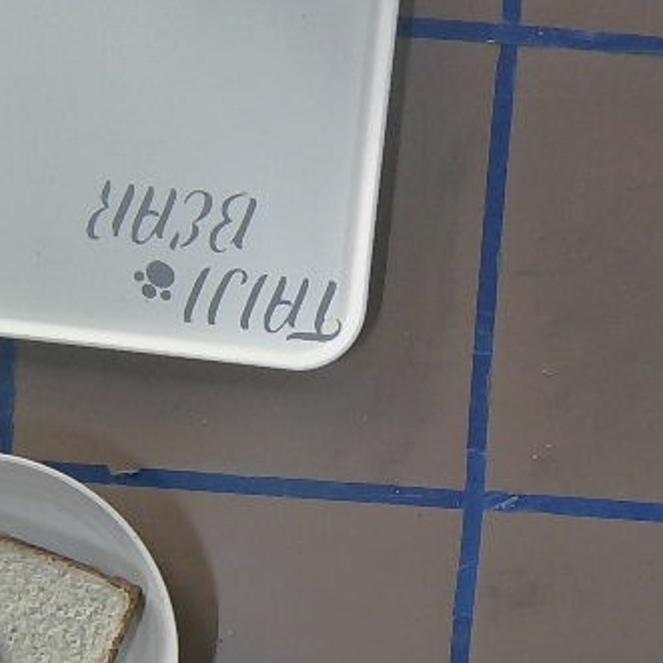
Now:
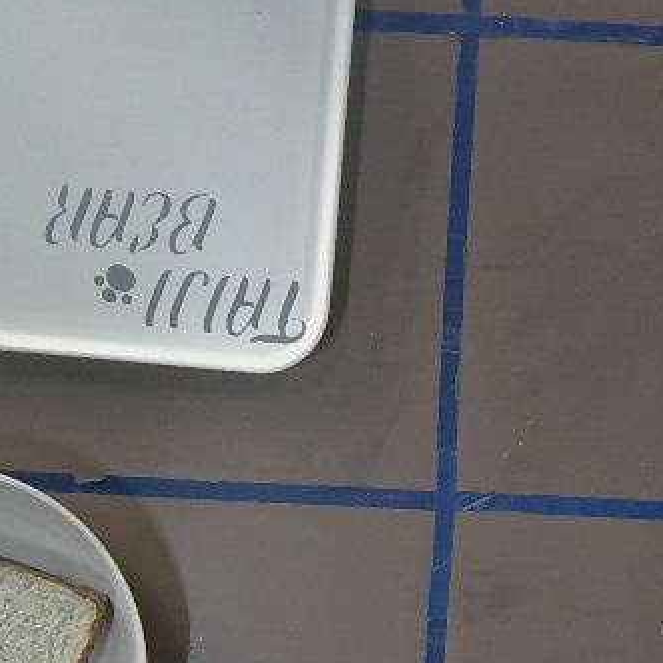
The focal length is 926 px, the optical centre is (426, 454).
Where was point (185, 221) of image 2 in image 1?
[225, 219]
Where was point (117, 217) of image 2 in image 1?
[158, 213]
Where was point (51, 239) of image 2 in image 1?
[92, 234]
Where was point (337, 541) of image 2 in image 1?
[366, 538]
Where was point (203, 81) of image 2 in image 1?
[246, 82]
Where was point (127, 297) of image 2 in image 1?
[166, 293]
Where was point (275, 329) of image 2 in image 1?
[311, 327]
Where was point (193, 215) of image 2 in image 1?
[233, 213]
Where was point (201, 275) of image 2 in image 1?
[239, 273]
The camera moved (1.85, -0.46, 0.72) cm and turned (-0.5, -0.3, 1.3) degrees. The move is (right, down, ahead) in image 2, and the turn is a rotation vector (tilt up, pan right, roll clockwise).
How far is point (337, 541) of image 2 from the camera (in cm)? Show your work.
In image 1: (366, 538)
Lens distortion: small
With the camera's turn undone = (366, 538) rotated by (0.5, 0.3, -1.3) degrees = (373, 531)
Shift in x = 373 - 337 = 36 px
Pixels from centre = 373 - 426 = -53 px
Depth = (focal length * move right - pixels from centre * move ahead) / shift = (926 * 1.85 - (-53) * 0.72) / 36 = (1713.1 - (-38.16)) / 36 = 1751.26 / 36 = 48.6 cm
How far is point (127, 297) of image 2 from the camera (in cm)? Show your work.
In image 1: (166, 293)
Lens distortion: small
With the camera's turn undone = (166, 293) rotated by (0.5, 0.3, -1.3) degrees = (167, 291)
Shift in x = 167 - 127 = 40 px
Pixels from centre = 167 - 426 = -259 px
Depth = (focal length * move right - pixels from centre * move ahead) / shift = (926 * 1.85 - (-259) * 0.72) / 40 = (1713.1 - (-186.48)) / 40 = 1899.58 / 40 = 47.5 cm
